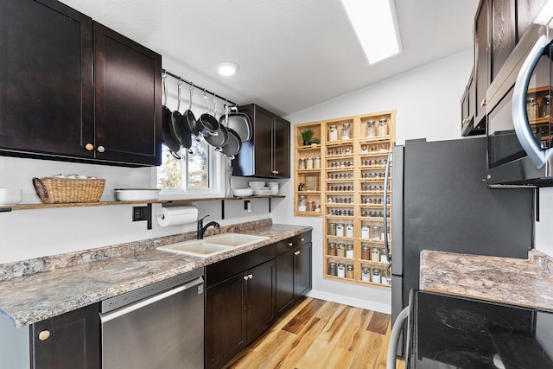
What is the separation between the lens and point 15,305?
1.01 m

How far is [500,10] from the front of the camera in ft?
3.43

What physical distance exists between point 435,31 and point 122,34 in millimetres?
2316

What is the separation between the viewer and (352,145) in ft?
10.4

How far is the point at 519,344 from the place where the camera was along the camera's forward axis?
0.68 m

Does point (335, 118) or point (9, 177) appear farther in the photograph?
point (335, 118)

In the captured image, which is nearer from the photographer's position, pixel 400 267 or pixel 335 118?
pixel 400 267

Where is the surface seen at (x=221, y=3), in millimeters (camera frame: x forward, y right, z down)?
(1483, -311, -1024)

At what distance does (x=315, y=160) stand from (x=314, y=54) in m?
1.44

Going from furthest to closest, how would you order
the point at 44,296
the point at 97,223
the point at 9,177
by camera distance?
the point at 97,223 → the point at 9,177 → the point at 44,296

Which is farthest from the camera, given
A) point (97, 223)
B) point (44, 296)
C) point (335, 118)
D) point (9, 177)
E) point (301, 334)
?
point (335, 118)

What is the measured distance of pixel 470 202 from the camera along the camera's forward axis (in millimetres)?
1726

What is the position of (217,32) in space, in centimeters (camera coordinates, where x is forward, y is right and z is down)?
(171, -39, -99)

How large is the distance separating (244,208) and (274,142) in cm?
86

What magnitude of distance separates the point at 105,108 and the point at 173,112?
1.99 feet

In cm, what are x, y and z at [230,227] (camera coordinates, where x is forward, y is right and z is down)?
(281, -50, 46)

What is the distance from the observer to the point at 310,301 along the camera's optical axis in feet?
10.4

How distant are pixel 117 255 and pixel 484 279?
214 centimetres

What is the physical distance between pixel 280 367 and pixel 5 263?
1.83 metres

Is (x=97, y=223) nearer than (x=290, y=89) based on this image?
Yes

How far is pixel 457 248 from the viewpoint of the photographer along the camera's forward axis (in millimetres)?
1743

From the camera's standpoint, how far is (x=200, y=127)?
2131 millimetres

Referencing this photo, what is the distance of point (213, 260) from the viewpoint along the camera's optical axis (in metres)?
1.76
